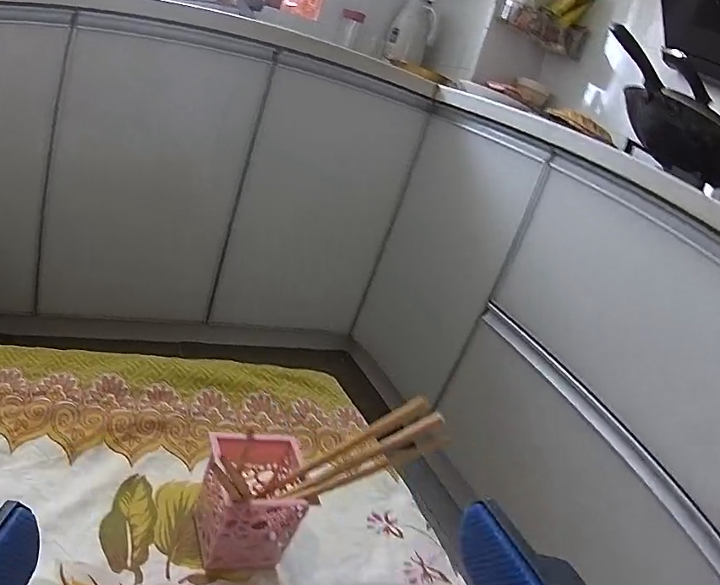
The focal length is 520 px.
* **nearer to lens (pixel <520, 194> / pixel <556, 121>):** pixel <520, 194>
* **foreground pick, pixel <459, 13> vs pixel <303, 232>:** pixel <303, 232>
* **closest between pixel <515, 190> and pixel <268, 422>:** pixel <268, 422>
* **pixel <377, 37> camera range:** 1.57 m
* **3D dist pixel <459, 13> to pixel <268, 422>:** 1.49 m
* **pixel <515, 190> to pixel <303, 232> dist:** 0.50 m
